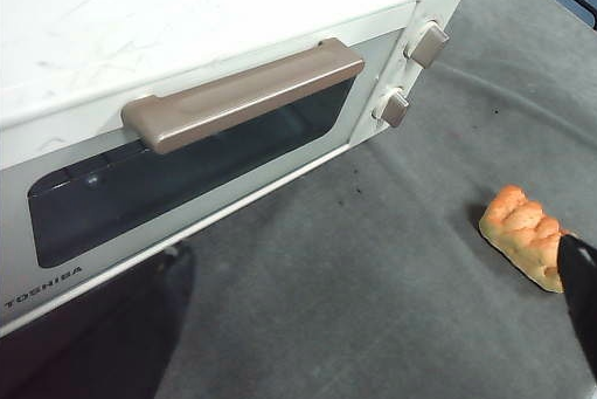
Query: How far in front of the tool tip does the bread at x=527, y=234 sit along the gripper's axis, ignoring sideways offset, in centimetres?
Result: 31.2 centimetres
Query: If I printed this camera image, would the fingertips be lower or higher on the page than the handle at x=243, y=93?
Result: lower
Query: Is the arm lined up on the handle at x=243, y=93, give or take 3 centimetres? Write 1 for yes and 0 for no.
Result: 0
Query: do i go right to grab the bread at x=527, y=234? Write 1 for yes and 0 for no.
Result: 1
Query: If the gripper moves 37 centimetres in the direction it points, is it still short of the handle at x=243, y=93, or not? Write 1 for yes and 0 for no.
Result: 0
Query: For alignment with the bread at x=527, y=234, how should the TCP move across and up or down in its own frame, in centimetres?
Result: right 13.4 centimetres, down 19.0 centimetres
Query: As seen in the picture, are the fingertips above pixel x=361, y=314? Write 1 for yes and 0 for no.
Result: 1
